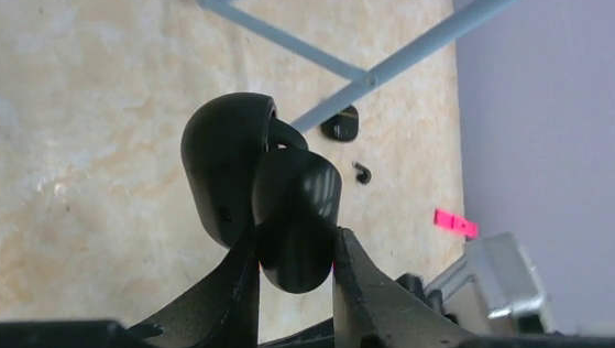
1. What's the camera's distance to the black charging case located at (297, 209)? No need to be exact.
~5 inches.
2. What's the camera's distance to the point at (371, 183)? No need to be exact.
~24 inches.
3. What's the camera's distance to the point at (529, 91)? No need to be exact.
~32 inches.
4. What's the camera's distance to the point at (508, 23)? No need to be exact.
~32 inches.
